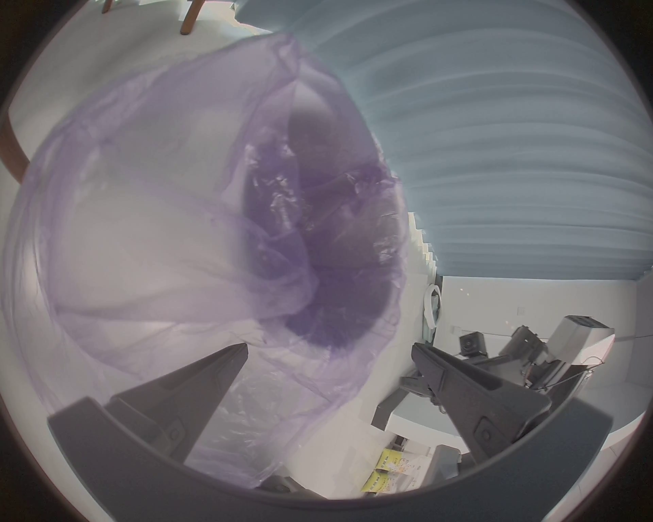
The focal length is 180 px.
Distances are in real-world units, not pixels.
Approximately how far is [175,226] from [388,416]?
3.847ft

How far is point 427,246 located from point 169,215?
1455mm

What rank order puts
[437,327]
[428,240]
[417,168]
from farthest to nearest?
[437,327]
[428,240]
[417,168]

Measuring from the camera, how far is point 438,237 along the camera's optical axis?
103.4cm

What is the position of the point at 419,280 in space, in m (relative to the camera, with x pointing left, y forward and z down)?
(-0.694, 1.220, 0.142)

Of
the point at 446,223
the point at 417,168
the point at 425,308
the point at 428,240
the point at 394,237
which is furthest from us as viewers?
the point at 425,308

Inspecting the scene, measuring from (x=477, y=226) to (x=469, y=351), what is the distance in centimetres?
94.1

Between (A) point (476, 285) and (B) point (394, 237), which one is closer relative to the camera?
(B) point (394, 237)

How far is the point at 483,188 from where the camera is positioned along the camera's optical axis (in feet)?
1.854

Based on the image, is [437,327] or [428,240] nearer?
[428,240]

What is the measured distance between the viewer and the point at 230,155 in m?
0.267

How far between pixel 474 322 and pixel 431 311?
24.56 inches

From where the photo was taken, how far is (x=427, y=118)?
1.351 ft

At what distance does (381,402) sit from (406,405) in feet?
0.547

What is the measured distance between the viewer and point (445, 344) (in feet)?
4.910

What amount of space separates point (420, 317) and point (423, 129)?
133.2cm

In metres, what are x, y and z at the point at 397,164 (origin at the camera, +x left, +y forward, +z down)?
(-0.290, 0.639, -0.400)

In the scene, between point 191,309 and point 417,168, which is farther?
point 417,168

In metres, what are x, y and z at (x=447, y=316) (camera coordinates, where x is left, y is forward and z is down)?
(-1.258, 1.569, 0.566)

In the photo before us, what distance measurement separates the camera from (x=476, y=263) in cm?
117.1

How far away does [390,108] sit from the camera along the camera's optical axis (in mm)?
444

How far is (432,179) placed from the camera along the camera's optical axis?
0.609 metres

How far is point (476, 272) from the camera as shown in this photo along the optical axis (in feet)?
4.399
